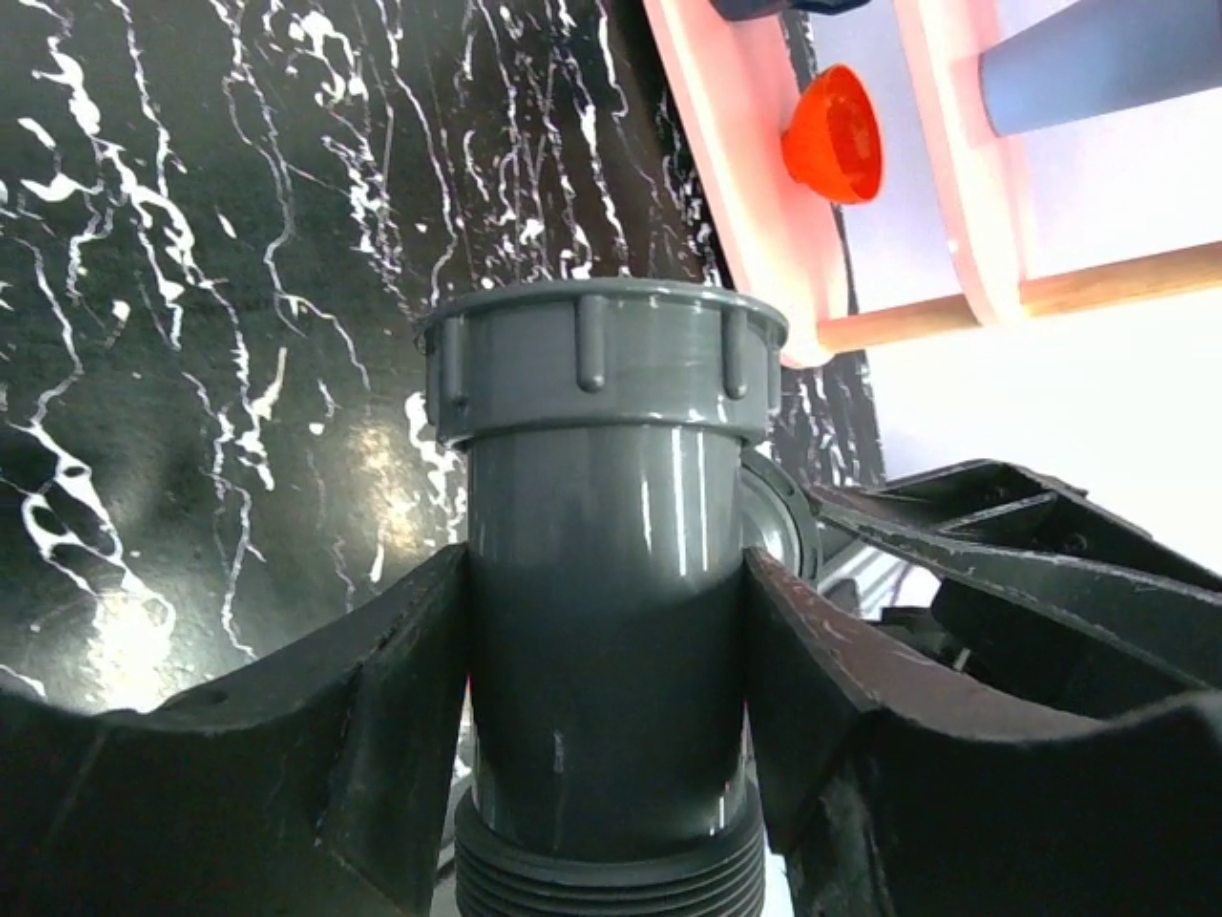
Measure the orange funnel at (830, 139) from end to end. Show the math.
True size ≈ 10.4 cm
Opposite edges: (821, 73), (840, 204)
Size in the image = √((840 − 821)² + (204 − 73)²) = 132 px
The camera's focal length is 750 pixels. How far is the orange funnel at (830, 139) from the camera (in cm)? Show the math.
Depth = focal length × true size / size in the image = 750 × 10.4 / 132 = 59.1 cm
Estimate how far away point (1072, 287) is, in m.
0.530
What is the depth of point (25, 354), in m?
0.268
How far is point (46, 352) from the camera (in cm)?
27.3
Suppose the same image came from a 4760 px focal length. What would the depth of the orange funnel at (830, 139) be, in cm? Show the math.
Depth = focal length × true size / size in the image = 4760 × 10.4 / 132 = 375.0 cm
